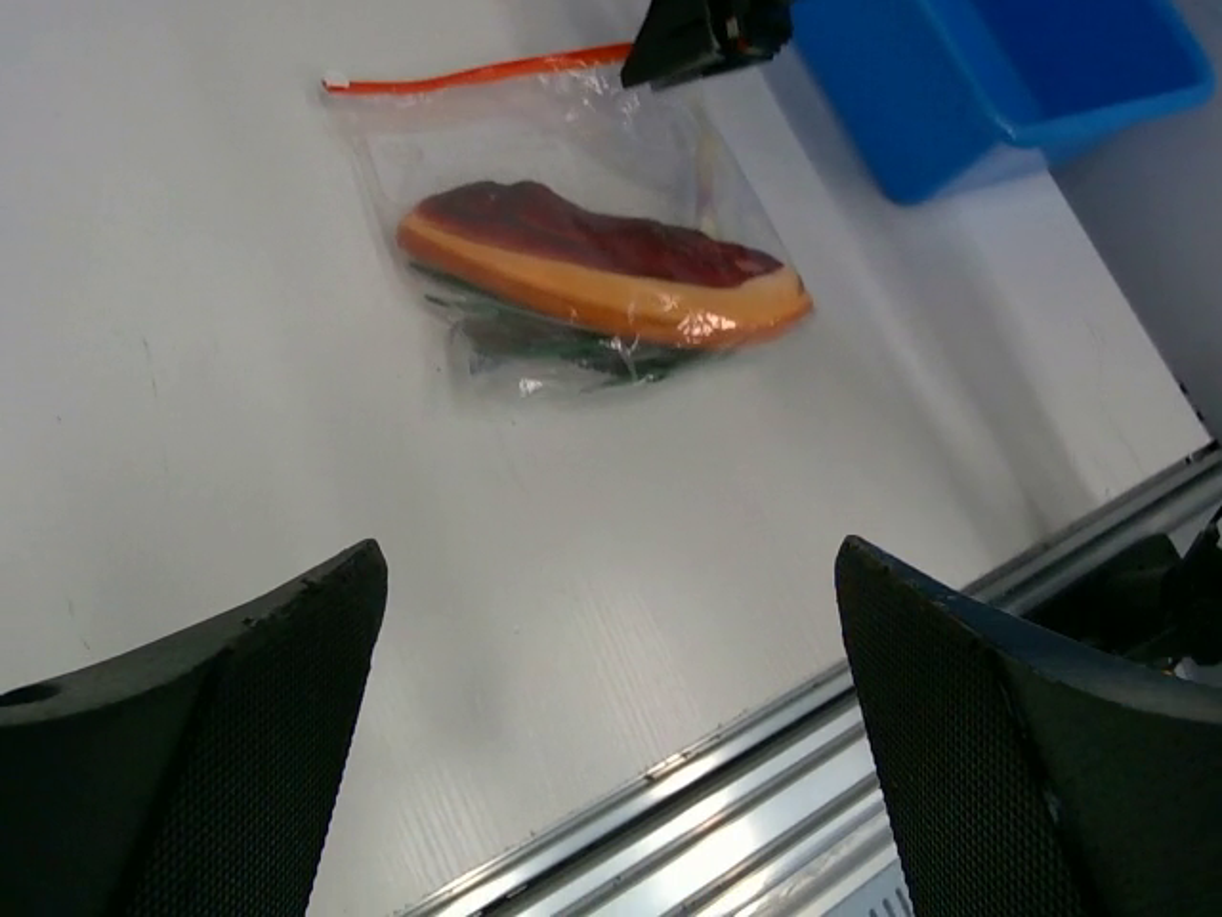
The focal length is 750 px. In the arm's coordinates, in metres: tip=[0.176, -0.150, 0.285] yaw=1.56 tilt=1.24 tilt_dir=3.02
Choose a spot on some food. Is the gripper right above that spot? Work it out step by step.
Food: pixel (631, 277)
Where the gripper would land: (449, 648)
Gap right in the image ≈ 0.086 m
Gap up in the image ≈ 0.209 m
Image right, in the arm's axes = (cos(yaw), sin(yaw)) = (cos(1.56), sin(1.56)) = (0.011, 1.000)
Image up, in the arm's axes = (-sin(yaw), cos(yaw)) = (-1.000, 0.011)
Move = gap right · image right + gap up · image up = 0.086 · (0.011, 1.000) + 0.209 · (-1.000, 0.011) = (-0.208, 0.088) m
Goal = tip + move = (0.176, -0.150) + (-0.208, 0.088) = (-0.032, -0.062) m
Length of the move = √((-0.208)² + 0.088²) = 0.226 m
Lined up (within 0.02 m)? 0.226 ≥ 0.02, so no
